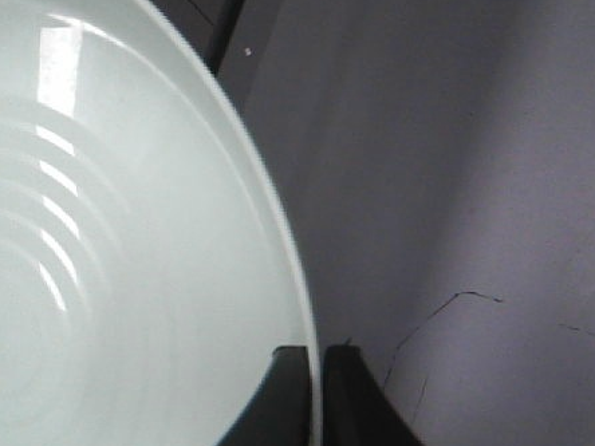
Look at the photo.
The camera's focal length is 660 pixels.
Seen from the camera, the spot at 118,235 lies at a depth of 14.2 cm.
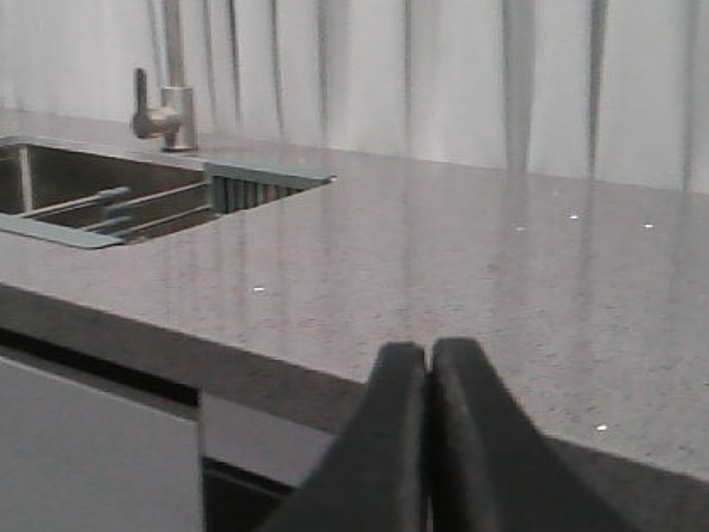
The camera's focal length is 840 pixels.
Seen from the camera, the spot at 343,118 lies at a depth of 126.2 cm.
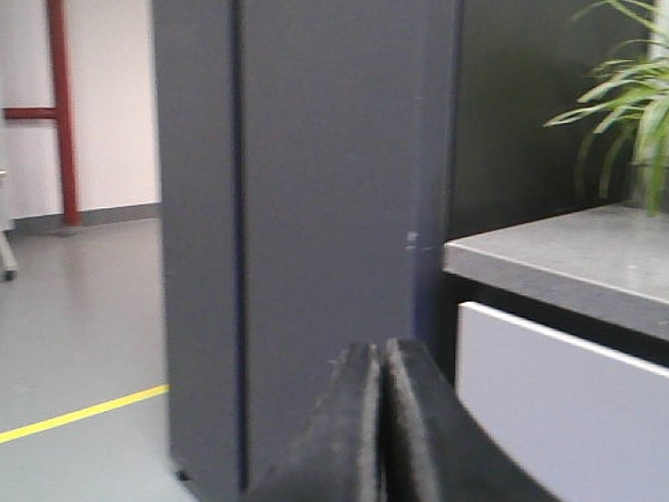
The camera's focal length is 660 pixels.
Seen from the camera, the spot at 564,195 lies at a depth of 111.0 cm.
